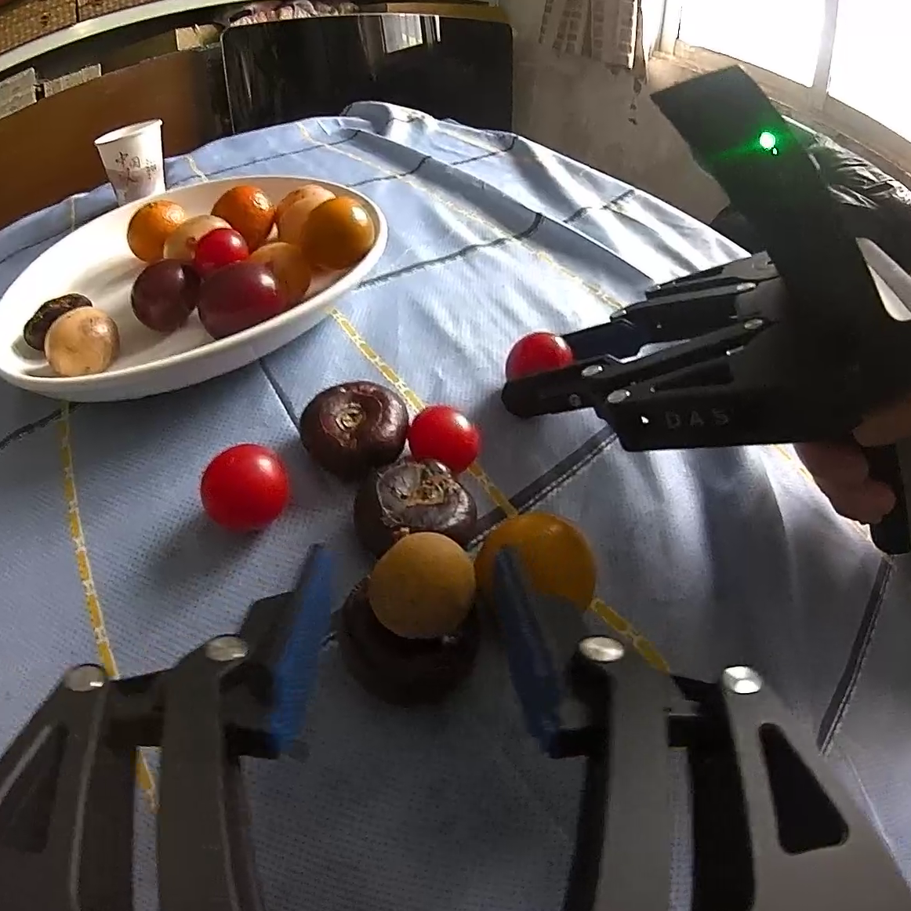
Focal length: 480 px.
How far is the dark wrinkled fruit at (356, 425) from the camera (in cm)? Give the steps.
Real span ≈ 4.2 cm
Edges: (306, 450), (403, 404)
Span in pixels = √((403 − 306)² + (450 − 404)²) = 107 px
Distance = focal length × real span ÷ span in pixels = 480 × 4.2 ÷ 107 = 18.8 cm
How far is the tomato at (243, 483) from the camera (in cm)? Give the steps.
Real span ≈ 2.9 cm
Edges: (240, 445), (248, 530)
Span in pixels = √((248 − 240)² + (530 − 445)²) = 85 px
Distance = focal length × real span ÷ span in pixels = 480 × 2.9 ÷ 85 = 16.4 cm
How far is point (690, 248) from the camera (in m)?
0.338
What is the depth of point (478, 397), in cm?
22.0
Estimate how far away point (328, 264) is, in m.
0.235
